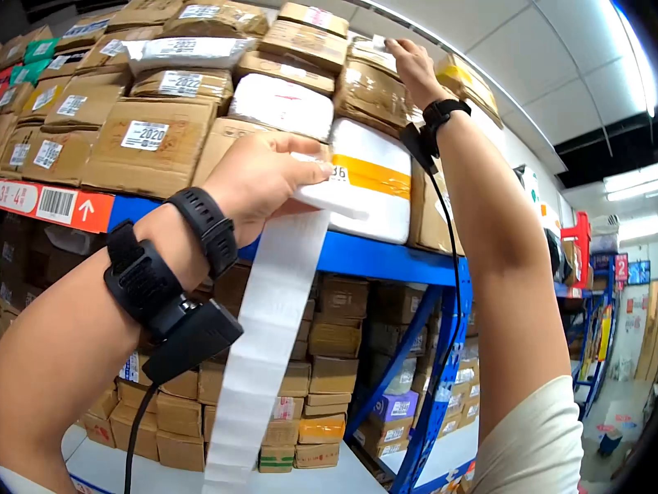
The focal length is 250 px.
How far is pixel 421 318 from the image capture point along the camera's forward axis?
49.5 cm

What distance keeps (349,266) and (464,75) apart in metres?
0.564

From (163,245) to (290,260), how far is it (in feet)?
0.451

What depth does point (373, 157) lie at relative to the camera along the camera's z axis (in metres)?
0.352

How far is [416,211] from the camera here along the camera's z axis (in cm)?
36.1

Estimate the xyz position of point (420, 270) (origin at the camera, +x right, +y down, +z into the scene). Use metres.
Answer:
(0.137, 0.035, 0.361)

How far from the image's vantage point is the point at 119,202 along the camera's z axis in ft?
0.724

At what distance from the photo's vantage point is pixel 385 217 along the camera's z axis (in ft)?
1.128

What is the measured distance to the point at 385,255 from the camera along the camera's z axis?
0.355m

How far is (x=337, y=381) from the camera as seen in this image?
0.498 m

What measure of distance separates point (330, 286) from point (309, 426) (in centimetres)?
32.9

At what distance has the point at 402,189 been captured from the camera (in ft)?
1.191

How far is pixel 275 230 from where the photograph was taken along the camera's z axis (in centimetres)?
23.9

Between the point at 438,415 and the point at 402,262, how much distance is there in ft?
1.016

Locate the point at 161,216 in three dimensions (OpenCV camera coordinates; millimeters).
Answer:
(-93, -17, 118)

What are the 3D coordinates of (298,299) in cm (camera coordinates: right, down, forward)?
(-2.9, 5.1, 24.2)

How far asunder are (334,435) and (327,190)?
0.529m
